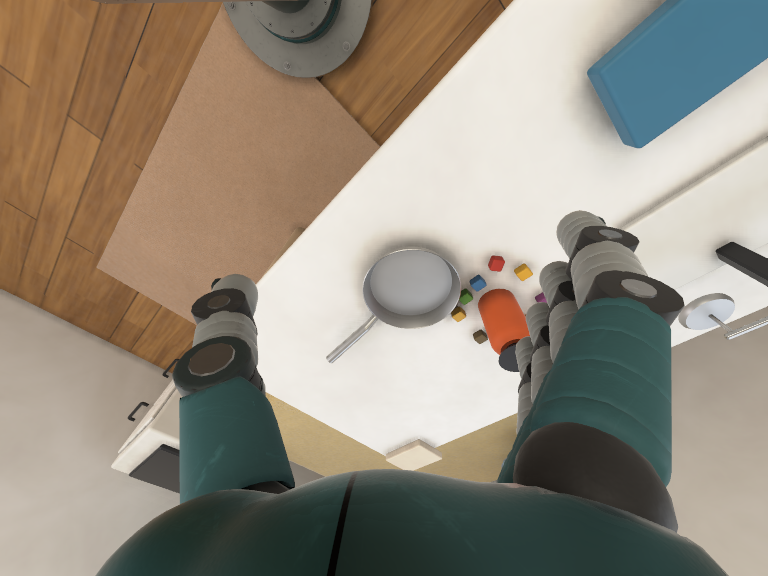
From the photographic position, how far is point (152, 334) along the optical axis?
1.890 meters

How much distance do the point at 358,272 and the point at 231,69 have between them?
996 millimetres

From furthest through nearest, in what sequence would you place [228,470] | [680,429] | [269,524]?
[680,429]
[228,470]
[269,524]

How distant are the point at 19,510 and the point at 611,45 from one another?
2.548m

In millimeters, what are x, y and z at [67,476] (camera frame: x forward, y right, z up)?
(1504, -1596, -951)

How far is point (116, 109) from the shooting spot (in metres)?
1.168

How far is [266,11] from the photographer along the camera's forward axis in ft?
2.881

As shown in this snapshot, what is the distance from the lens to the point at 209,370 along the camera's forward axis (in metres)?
0.091

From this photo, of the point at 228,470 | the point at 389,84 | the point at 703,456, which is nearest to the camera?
the point at 228,470

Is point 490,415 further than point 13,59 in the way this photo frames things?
No

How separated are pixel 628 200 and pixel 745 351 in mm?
1536

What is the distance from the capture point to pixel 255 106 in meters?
1.128

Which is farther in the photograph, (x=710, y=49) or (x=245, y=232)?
(x=245, y=232)

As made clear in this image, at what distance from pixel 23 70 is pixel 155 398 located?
5.770 feet

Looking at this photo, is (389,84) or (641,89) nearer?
(641,89)

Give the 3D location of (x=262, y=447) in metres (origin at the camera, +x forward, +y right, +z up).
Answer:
(0.074, -0.030, -0.040)

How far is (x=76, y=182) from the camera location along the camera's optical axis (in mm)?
1344

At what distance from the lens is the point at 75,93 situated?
3.751 ft

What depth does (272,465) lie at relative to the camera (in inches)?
2.83

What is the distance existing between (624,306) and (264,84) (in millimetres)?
1356

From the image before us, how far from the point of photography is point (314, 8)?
0.870 meters

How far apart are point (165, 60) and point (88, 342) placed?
5.809ft

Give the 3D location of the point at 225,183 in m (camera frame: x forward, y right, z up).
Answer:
(1.302, -0.692, 0.456)
